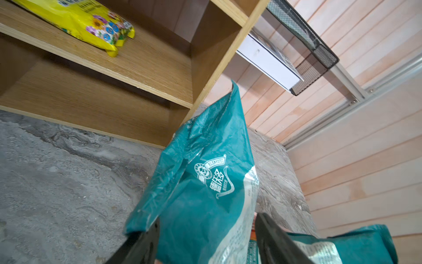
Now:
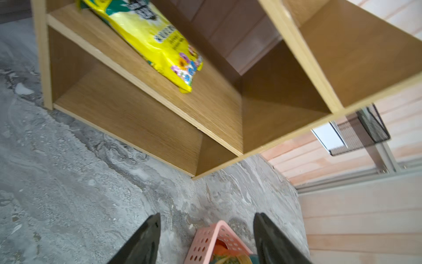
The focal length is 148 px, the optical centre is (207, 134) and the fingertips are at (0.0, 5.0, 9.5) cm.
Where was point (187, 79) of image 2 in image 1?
[107, 38]
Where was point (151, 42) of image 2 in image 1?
[56, 7]
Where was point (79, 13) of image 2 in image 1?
out of view
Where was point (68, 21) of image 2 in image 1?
out of view
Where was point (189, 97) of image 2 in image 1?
[121, 60]
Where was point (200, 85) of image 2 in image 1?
[135, 50]
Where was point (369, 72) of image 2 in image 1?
out of view
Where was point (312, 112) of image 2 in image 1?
[231, 36]
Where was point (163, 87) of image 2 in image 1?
[87, 52]
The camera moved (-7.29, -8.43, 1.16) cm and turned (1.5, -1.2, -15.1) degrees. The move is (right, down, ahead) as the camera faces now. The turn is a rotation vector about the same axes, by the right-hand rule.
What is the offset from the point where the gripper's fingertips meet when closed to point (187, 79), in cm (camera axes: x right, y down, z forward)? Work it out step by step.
In image 1: (107, 38)
Lens distortion: small
With the camera's turn undone = (107, 38) rotated by (-1.5, 1.2, 15.1) degrees = (140, 23)
Shift in y = 23 - 79 = -56 px
Pixels from centre = 23 - 134 = -111 px
Depth = (focal length · move down - pixels from centre · move ahead) / shift = (148 · (-8.43) - (-111) · 1.16) / (-56) = (-1247.64 - (-128.76)) / (-56) = -1118.88 / (-56) = 20.0 cm
Right of the camera ≈ -2.7 cm
Down from the camera ≈ -7.0 cm
From the fingertips = (right, down, depth) - fingertips = (-2.7, -7.0, 20.0) - (0.0, 5.0, 9.5) = (-2.7, -12.0, 10.5) cm
Between the fingers? no
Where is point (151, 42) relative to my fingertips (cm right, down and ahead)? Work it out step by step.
In image 1: (56, 7)
Lens distortion: small
With the camera's turn undone = (56, 7) rotated by (-1.5, 1.2, 15.1) degrees = (102, -17)
Shift in y = -17 - 42 = -59 px
Pixels from centre = -17 - 134 = -151 px
Depth = (focal length · move down - pixels from centre · move ahead) / shift = (148 · (-8.43) - (-151) · 1.16) / (-59) = (-1247.64 - (-175.16)) / (-59) = -1072.48 / (-59) = 18.2 cm
Right of the camera ≈ -6.9 cm
Down from the camera ≈ -10.6 cm
From the fingertips = (right, down, depth) - fingertips = (-6.9, -10.6, 18.2) - (0.0, 5.0, 9.5) = (-6.9, -15.6, 8.7) cm
Between the fingers? no
